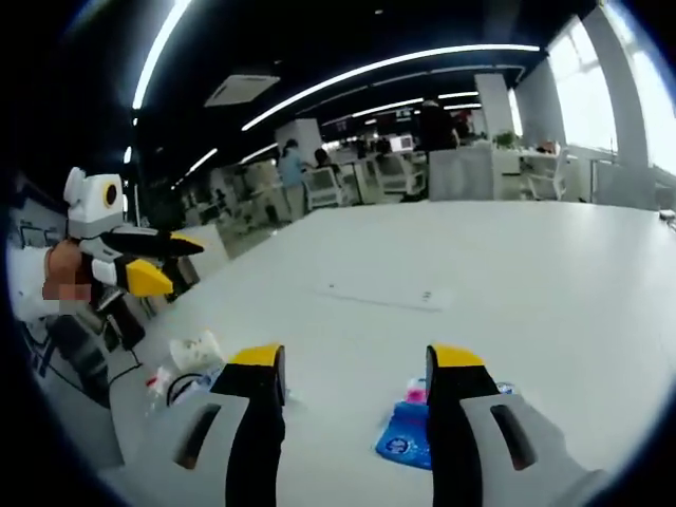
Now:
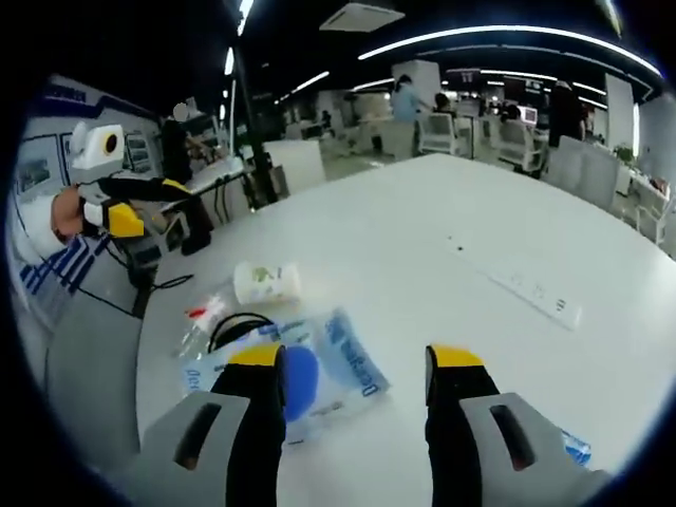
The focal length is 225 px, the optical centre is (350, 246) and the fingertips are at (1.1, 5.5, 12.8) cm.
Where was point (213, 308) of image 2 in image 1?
[163, 376]
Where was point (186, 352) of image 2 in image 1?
[152, 410]
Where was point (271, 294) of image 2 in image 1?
[199, 356]
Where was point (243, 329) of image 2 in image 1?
[187, 386]
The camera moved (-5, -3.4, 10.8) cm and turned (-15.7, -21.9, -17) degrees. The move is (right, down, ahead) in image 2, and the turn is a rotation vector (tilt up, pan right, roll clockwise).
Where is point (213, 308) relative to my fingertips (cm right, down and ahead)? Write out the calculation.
Match in image 1: (163, 376)
Lens distortion: too large to triangulate
Depth by eye ≈ 24.6 cm
Right of the camera ≈ -17.8 cm
Down from the camera ≈ 8.3 cm
From the fingertips = (right, down, depth) − fingertips = (-17.8, 8.3, 24.6) − (1.1, 5.5, 12.8) = (-18.9, 2.8, 11.8) cm
Between the fingers? no
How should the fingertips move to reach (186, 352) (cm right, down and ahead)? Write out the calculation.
Match in image 1: (152, 410)
Lens distortion: too large to triangulate
Depth by eye ≈ 19.9 cm
Right of the camera ≈ -20.3 cm
Down from the camera ≈ 13.2 cm
From the fingertips = (right, down, depth) − fingertips = (-20.3, 13.2, 19.9) − (1.1, 5.5, 12.8) = (-21.4, 7.7, 7.1) cm
Between the fingers? no
